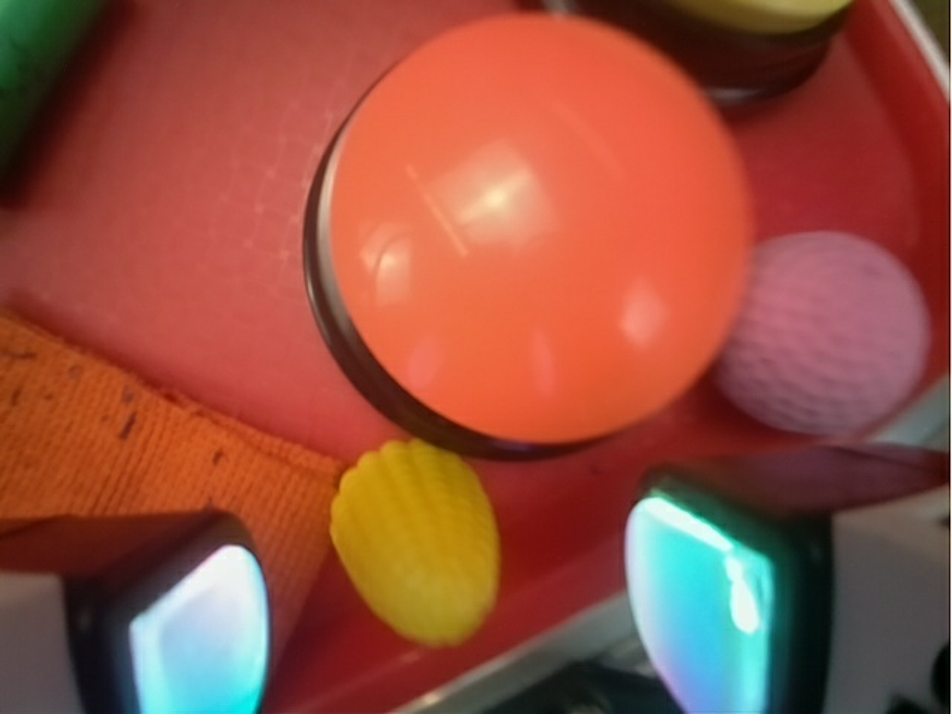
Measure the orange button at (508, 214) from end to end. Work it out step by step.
Real span ~ 6.9 cm
Edge pixels: (345, 137), (730, 319)
Apparent span = sqrt((730 - 345)**2 + (319 - 137)**2) = 426 px
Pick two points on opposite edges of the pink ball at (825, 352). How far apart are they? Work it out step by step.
Real span ~ 3.7 cm
Edge pixels: (799, 431), (864, 239)
Apparent span = sqrt((864 - 799)**2 + (431 - 239)**2) = 203 px
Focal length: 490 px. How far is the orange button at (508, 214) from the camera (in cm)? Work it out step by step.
Distance = focal length * real span / apparent span = 490 * 6.9 / 426 = 7.9 cm
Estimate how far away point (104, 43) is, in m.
0.103
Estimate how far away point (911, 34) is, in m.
0.111
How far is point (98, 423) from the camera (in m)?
0.094
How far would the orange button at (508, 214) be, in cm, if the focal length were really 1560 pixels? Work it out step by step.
Distance = focal length * real span / apparent span = 1560 * 6.9 / 426 = 25.3 cm
